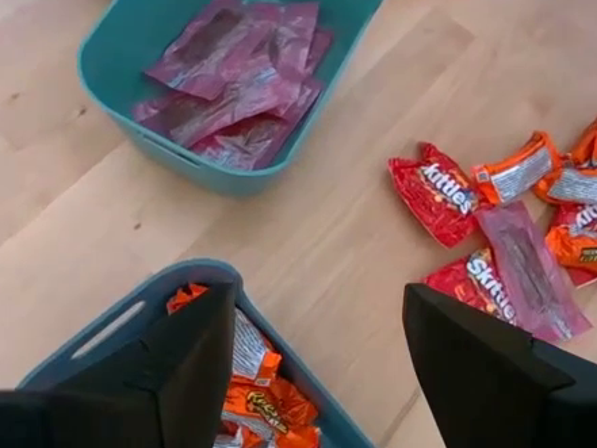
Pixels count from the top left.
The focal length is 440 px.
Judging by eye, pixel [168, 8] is 32.2 cm from the camera.
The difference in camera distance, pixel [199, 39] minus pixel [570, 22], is -10.0 cm.
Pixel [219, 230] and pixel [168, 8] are 16.9 cm apart.
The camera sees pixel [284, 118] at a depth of 33.7 cm.
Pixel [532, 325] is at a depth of 33.0 cm.
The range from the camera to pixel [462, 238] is 34.2 cm.
